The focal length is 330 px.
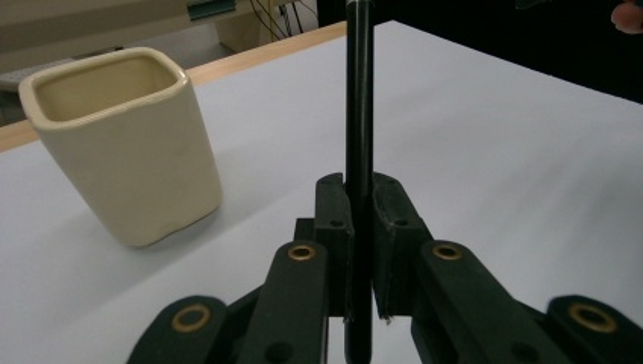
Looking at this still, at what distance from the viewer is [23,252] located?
0.232 metres

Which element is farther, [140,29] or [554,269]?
[140,29]

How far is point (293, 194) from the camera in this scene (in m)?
0.273

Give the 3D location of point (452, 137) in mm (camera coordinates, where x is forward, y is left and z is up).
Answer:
(330, -133, 44)

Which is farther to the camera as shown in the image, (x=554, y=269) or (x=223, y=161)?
(x=223, y=161)

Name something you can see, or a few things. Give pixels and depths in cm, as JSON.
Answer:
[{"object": "handle", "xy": [360, 114], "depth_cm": 7.7}, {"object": "cup", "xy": [125, 143], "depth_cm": 17.7}]

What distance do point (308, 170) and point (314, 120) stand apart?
0.081 meters

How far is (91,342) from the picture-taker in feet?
0.616

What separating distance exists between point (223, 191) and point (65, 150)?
0.122 m

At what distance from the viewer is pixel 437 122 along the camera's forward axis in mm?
351

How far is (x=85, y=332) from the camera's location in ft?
0.628

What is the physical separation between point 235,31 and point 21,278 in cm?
184.9

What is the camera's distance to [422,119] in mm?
354

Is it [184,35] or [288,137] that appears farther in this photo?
[184,35]

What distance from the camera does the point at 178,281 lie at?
0.216 m

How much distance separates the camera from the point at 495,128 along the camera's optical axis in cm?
34.2

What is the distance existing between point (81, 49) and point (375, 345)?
1424mm

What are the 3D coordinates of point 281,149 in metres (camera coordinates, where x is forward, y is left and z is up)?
(0.316, 0.038, 0.030)
